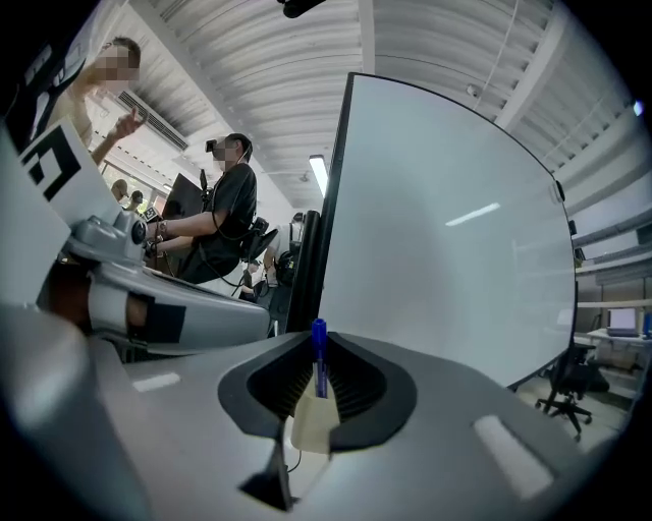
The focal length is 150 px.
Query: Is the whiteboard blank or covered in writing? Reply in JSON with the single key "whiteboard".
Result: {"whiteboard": "blank"}
Query: What's the z-distance of point (x=430, y=342) from the camera? Use millimetres. Number only.
Result: 195
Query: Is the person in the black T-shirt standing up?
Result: No, they're sitting.
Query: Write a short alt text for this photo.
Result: A wide-angle view from a gripper in a busy workspace, with people on the left and a large whiteboard on the right.
Query: Give me the depth of the blue marker at pixel (x=320, y=357). Use millimetres. Number only.
Result: 98
Query: Quick one: depth of point (x=278, y=179)? Use millimetres. Number only.
Result: 2674
